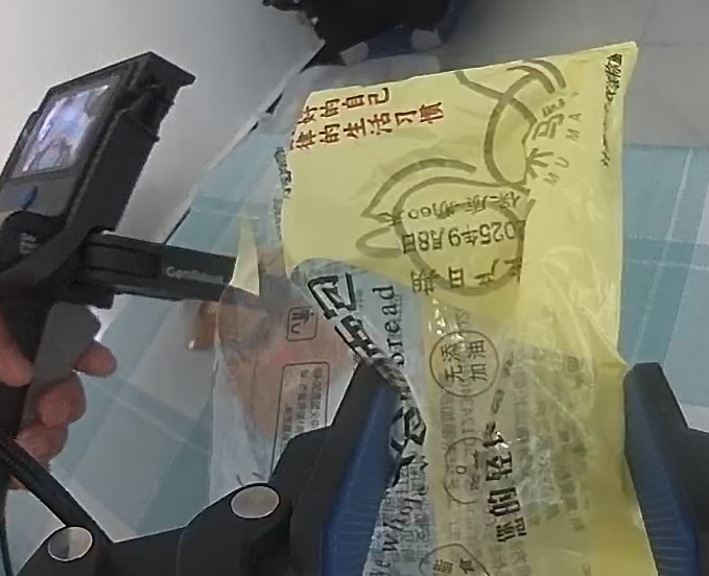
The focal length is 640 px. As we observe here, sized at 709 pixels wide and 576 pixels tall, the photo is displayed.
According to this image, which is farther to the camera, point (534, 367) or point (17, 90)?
point (17, 90)

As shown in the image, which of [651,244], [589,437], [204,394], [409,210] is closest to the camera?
[589,437]

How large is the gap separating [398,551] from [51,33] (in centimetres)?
110.5

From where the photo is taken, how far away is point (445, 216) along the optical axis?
128mm

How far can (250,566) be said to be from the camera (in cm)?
7.4

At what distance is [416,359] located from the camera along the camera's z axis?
0.121 metres

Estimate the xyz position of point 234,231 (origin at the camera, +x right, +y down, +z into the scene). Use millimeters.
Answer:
(-80, -36, 421)

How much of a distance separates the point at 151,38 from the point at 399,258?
114.8cm

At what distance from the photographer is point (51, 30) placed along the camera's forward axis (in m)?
0.959

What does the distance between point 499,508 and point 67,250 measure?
18.5cm

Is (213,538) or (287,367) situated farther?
(287,367)

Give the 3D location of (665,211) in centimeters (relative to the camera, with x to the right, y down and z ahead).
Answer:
(13.6, -3.3, 25.8)

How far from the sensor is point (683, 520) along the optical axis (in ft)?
0.231

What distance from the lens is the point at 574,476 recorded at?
101mm

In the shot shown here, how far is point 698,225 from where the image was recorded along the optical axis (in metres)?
0.245

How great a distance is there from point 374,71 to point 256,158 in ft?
2.442

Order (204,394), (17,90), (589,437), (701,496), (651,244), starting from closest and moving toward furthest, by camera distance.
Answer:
1. (701,496)
2. (589,437)
3. (651,244)
4. (204,394)
5. (17,90)

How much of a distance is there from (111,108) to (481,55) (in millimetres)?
1104

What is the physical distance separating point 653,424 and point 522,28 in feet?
4.232

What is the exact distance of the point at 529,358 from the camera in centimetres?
11.0

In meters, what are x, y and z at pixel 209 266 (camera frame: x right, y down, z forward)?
(-0.062, -0.008, 0.268)

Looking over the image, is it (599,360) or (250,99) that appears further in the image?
(250,99)

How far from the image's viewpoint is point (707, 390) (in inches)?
8.06
